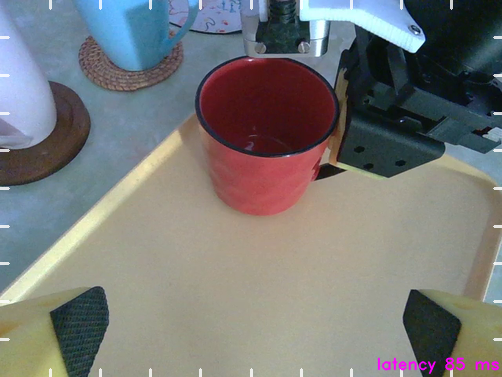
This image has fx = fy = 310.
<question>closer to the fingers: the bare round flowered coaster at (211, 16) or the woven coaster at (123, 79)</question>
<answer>the woven coaster</answer>
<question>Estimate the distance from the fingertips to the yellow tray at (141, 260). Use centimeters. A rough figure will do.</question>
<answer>15 centimetres</answer>
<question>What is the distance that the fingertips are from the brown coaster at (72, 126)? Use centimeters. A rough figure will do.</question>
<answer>25 centimetres</answer>
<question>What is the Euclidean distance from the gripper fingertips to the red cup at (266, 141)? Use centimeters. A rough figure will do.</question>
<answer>19 centimetres</answer>
